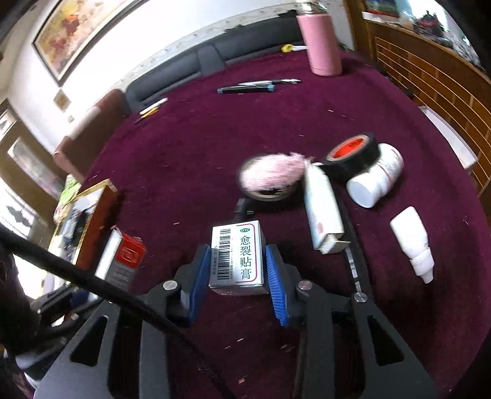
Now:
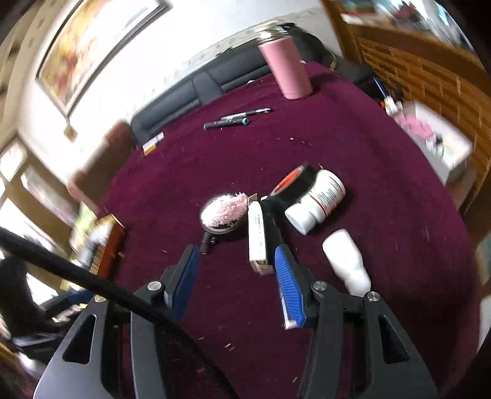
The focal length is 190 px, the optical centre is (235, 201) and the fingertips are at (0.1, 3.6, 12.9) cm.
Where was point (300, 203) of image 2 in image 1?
[368, 172]
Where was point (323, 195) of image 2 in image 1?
[390, 167]
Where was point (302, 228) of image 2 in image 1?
[369, 199]
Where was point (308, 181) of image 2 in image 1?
[374, 152]
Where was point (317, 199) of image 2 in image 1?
[386, 170]
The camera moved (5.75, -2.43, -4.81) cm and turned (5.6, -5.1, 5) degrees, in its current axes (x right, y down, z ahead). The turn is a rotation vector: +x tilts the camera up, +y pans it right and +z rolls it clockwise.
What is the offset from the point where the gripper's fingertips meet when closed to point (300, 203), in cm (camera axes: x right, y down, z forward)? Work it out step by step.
Same point in image 1: (368, 172)
Lens distortion: too large to triangulate
Depth ~ 17.0 cm
Right of the camera ~ 6.0 cm
Down from the camera ~ 0.1 cm
Offset = (right, down, depth) - fingertips = (6.0, 0.1, 17.0) - (0.1, 3.6, 12.9) = (5.9, -3.5, 4.1) cm
Between the fingers? no
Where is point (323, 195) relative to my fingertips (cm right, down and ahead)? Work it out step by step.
Same point in image 1: (390, 167)
Lens distortion: too large to triangulate
Depth ~ 16.0 cm
Right of the camera ~ 8.0 cm
Down from the camera ~ -0.6 cm
Offset = (right, down, depth) - fingertips = (8.0, -0.6, 16.0) - (0.1, 3.6, 12.9) = (7.9, -4.2, 3.1) cm
Between the fingers? no
